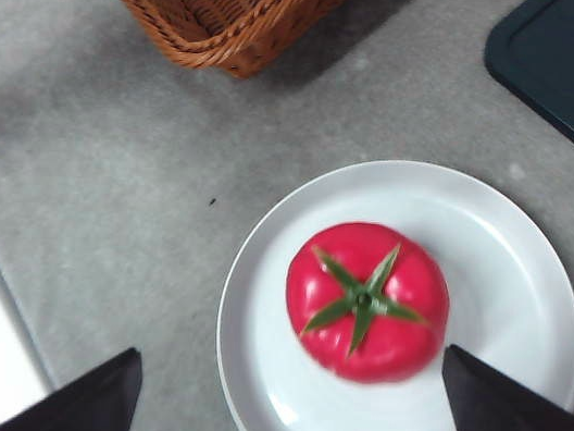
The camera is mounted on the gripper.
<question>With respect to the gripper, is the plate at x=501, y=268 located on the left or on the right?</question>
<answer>Right.</answer>
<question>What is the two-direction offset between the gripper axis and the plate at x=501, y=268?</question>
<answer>Right: 4.3 inches / down: 1.3 inches.</answer>
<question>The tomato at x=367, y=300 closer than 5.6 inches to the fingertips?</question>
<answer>Yes.</answer>
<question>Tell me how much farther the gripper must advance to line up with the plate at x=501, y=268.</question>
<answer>5.3 inches.</answer>
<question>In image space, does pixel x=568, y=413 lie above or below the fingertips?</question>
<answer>Below.</answer>
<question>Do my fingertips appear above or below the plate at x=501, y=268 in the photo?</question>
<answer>Below.</answer>
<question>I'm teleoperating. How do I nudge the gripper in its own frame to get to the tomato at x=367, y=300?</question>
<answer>Right: 1.3 inches / down: 1.2 inches / forward: 3.5 inches.</answer>
